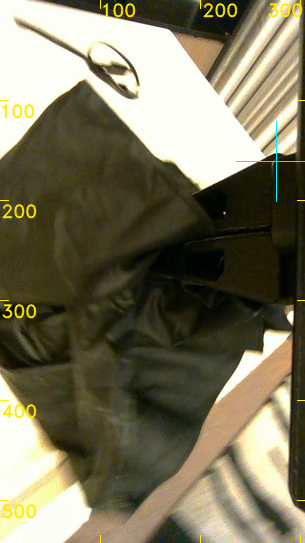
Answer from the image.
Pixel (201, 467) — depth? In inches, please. roughly 22.8 in
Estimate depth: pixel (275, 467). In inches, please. roughly 25.3 in
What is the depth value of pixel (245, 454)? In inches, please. roughly 24.9 in
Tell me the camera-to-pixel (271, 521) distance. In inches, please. roughly 23.0 in
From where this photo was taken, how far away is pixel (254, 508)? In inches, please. roughly 23.0 in
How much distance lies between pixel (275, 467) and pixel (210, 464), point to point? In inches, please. roughly 7.2 in
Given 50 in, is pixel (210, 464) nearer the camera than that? yes
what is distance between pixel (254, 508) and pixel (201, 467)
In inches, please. roughly 5.8 in
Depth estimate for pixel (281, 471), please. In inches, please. roughly 25.4 in
